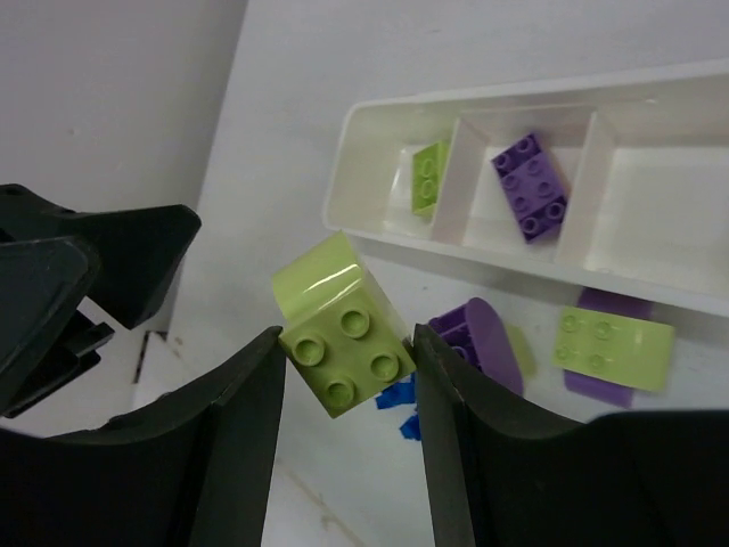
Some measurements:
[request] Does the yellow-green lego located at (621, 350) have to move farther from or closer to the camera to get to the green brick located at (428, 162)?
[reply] Farther.
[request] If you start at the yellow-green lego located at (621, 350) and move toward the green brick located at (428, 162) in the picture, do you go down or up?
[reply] Up.
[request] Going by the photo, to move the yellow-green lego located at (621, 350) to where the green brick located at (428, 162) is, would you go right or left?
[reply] Left.
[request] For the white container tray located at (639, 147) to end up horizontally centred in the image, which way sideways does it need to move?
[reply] Left.
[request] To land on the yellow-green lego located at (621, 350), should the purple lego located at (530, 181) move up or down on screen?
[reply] Down.
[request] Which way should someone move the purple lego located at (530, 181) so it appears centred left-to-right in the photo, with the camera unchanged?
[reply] Left.
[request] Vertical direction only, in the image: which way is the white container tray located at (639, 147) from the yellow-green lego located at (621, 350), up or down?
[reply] Up.
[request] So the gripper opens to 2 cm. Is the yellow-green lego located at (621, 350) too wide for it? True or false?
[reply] True.
